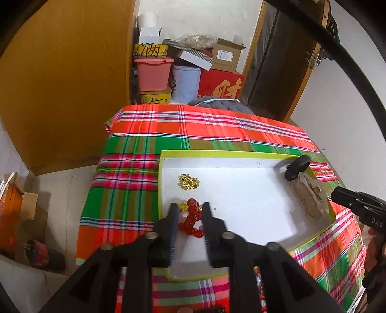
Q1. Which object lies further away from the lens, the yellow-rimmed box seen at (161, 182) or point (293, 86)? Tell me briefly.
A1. point (293, 86)

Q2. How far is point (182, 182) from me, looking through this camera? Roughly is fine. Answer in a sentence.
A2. It's roughly 19 centimetres from the lens.

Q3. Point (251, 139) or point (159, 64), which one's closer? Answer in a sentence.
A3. I'd say point (251, 139).

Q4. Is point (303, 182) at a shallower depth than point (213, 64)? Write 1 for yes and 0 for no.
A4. 1

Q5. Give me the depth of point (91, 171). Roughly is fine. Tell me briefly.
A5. 74 centimetres or so.

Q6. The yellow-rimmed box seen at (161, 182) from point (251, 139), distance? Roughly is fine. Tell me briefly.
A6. Close to 23 centimetres.

